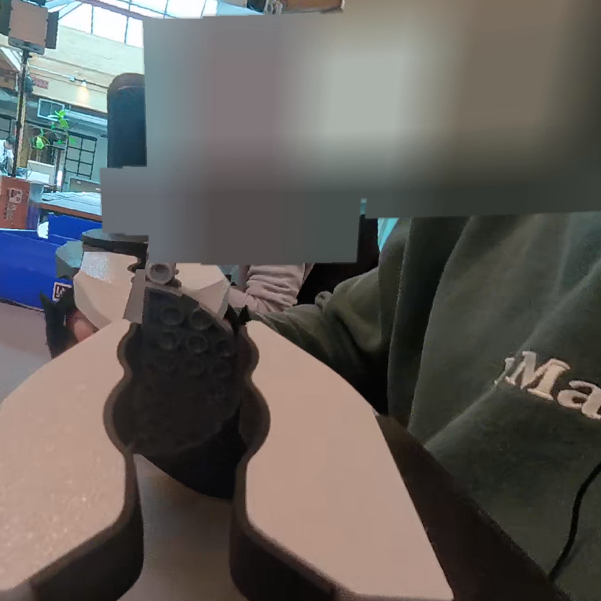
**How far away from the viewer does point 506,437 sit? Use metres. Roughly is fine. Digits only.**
0.23

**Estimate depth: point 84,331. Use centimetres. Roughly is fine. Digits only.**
20

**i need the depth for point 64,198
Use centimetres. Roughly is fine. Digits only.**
276

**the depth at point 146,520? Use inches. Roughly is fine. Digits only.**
11

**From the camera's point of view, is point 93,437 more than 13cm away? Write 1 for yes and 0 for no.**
0

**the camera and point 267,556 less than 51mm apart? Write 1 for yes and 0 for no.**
0

